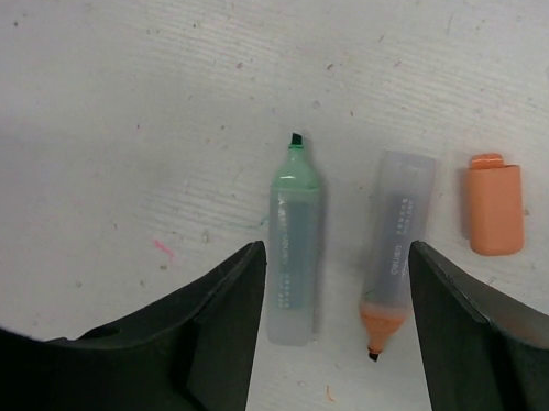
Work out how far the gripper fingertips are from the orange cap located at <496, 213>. 80 millimeters
